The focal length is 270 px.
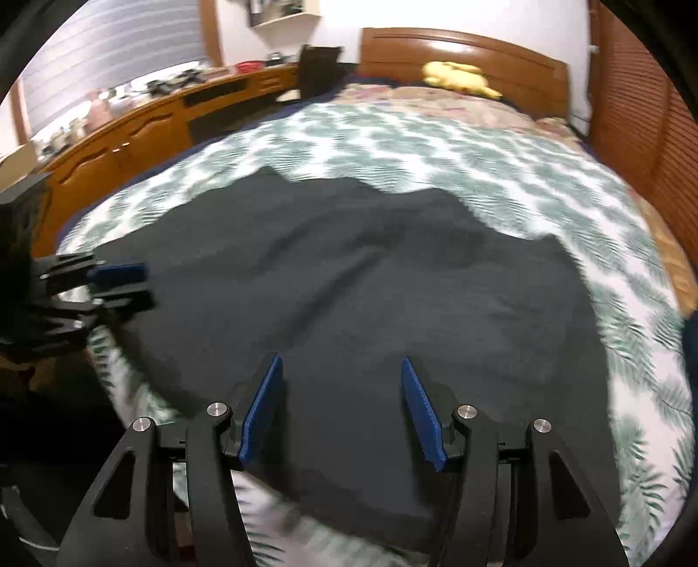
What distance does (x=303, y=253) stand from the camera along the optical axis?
222mm

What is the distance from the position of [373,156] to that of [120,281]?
19.24 inches

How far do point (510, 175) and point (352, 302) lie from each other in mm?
487

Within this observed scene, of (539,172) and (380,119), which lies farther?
(380,119)

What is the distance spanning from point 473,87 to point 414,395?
170.7 centimetres

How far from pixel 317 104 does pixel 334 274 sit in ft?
3.888

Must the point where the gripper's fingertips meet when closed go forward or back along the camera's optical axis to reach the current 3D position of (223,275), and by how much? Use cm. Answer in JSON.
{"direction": "forward", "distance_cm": 7.4}

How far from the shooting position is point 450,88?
1.126 m

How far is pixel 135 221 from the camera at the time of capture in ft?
1.226

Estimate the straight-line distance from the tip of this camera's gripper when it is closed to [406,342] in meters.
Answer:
0.050

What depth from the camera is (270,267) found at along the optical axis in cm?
21.0

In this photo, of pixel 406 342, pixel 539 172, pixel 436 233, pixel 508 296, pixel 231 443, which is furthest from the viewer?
pixel 539 172

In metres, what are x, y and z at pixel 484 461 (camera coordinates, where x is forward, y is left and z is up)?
(0.054, -0.039, -0.047)

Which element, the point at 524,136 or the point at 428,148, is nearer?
the point at 428,148

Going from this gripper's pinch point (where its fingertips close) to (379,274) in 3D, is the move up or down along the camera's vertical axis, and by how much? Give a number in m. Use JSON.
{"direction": "up", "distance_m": 0.048}

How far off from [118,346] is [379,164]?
49.6 centimetres

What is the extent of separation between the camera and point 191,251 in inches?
8.93

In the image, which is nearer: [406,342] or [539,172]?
[406,342]

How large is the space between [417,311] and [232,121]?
5.460 feet

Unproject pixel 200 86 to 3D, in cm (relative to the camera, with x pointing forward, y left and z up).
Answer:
(95.6, 73.4, 106.2)

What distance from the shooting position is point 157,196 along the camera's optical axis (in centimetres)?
44.9

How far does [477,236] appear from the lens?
0.242 m

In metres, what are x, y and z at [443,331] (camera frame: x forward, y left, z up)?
(0.163, -0.066, -0.027)

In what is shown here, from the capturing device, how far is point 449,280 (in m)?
0.201

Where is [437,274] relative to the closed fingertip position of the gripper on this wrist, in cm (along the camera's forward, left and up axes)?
(7.8, -7.8, 4.9)

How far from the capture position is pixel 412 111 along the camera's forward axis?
34.75 inches

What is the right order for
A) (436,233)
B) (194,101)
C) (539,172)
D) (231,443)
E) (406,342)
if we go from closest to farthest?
(231,443), (406,342), (436,233), (539,172), (194,101)
